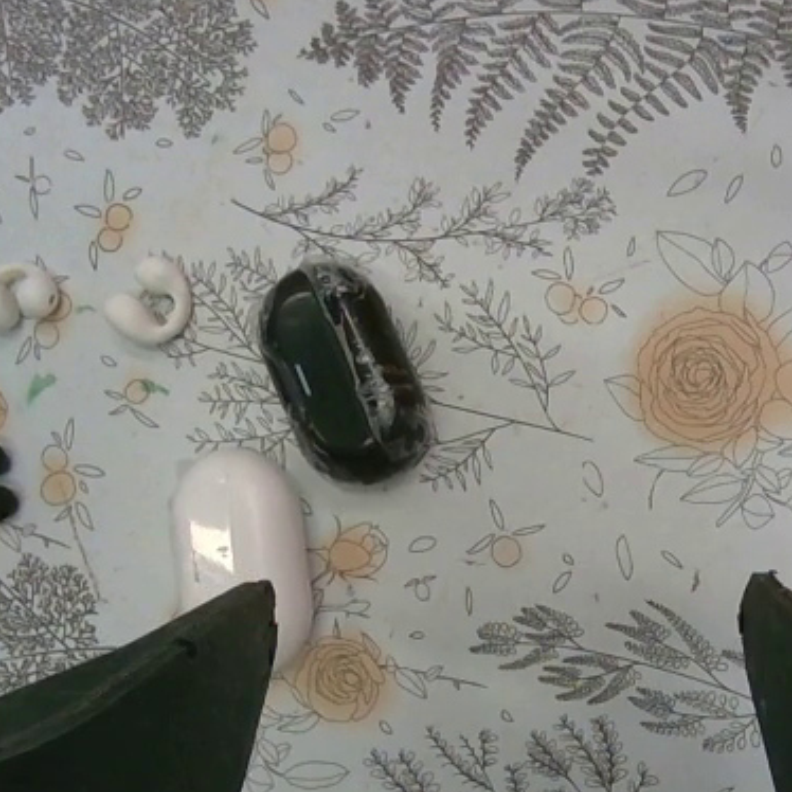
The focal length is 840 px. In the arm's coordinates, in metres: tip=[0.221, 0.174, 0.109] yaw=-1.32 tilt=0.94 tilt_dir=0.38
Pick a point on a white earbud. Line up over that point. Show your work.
White earbud: at (18, 289)
Spot straight below the gripper: (569, 578)
Error right in the image ≈ -0.182 m
Error up in the image ≈ 0.094 m
Image right, in the arm's axes = (cos(yaw), sin(yaw)) = (cos(-1.32), sin(-1.32)) = (0.248, -0.969)
Image up, in the arm's axes = (-sin(yaw), cos(yaw)) = (0.969, 0.248)
Move = error right · image right + error up · image up = -0.182 · (0.248, -0.969) + 0.094 · (0.969, 0.248) = (0.046, 0.200) m
New position = tip + move = (0.221, 0.174) + (0.046, 0.200) = (0.267, 0.374) m
Length of the move = √(0.046² + 0.200²) = 0.205 m
Already lined up (within 0.02 m)? 0.205 ≥ 0.02, so no
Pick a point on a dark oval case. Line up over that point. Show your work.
Dark oval case: at (333, 348)
Spot straight below the gripper: (569, 578)
Error right in the image ≈ -0.063 m
Error up in the image ≈ 0.065 m
Image right, in the arm's axes = (cos(yaw), sin(yaw)) = (cos(-1.32), sin(-1.32)) = (0.248, -0.969)
Image up, in the arm's axes = (-sin(yaw), cos(yaw)) = (0.969, 0.248)
Move = error right · image right + error up · image up = -0.063 · (0.248, -0.969) + 0.065 · (0.969, 0.248) = (0.047, 0.077) m
New position = tip + move = (0.221, 0.174) + (0.047, 0.077) = (0.268, 0.251) m
Length of the move = √(0.047² + 0.077²) = 0.090 m
Already lined up (within 0.02 m)? 0.090 ≥ 0.02, so no
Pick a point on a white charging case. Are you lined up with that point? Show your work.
White charging case: at (240, 532)
Spot straight below the gripper: (569, 578)
Error right in the image ≈ -0.093 m
Error up in the image ≈ 0.013 m
Image right, in the arm's axes = (cos(yaw), sin(yaw)) = (cos(-1.32), sin(-1.32)) = (0.248, -0.969)
Image up, in the arm's axes = (-sin(yaw), cos(yaw)) = (0.969, 0.248)
Move = error right · image right + error up · image up = -0.093 · (0.248, -0.969) + 0.013 · (0.969, 0.248) = (-0.010, 0.093) m
New position = tip + move = (0.221, 0.174) + (-0.010, 0.093) = (0.211, 0.267) m
Length of the move = √((-0.010)² + 0.093²) = 0.094 m
Lined up (within 0.02 m)? 0.094 ≥ 0.02, so no
